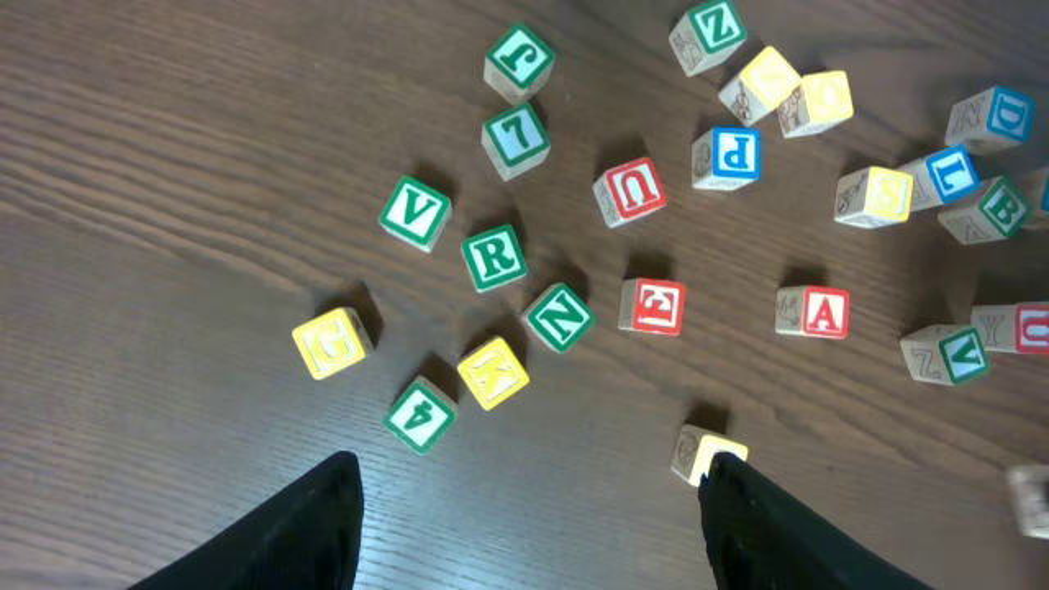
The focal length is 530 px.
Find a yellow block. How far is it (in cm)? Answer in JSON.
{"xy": [771, 79], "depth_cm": 31.9}
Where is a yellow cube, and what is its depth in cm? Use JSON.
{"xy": [333, 341], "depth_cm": 28.5}
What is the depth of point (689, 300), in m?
0.34
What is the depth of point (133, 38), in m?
0.31
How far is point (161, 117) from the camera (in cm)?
30.8
